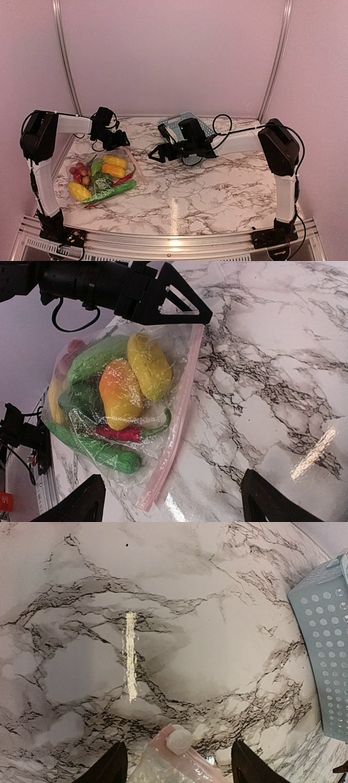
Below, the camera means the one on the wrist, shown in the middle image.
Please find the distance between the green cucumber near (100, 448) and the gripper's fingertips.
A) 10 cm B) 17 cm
B) 17 cm
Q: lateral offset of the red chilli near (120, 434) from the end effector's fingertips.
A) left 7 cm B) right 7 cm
A) left 7 cm
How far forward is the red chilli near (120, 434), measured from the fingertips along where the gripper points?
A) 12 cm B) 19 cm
A) 12 cm
